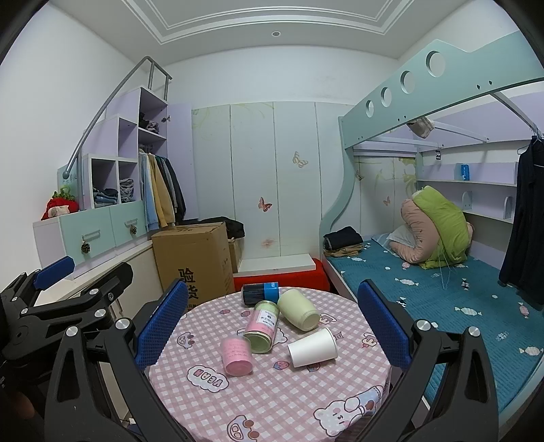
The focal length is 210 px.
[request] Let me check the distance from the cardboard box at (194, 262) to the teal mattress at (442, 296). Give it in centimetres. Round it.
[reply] 146 cm.
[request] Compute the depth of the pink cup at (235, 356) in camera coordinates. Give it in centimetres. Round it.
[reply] 33 cm.
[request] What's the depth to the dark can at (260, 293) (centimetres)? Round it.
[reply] 58 cm.
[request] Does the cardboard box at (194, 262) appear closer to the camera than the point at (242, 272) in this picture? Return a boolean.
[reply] True
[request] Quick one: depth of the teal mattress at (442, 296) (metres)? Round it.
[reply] 0.81 m.
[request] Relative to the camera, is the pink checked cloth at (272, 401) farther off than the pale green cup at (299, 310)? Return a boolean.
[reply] False
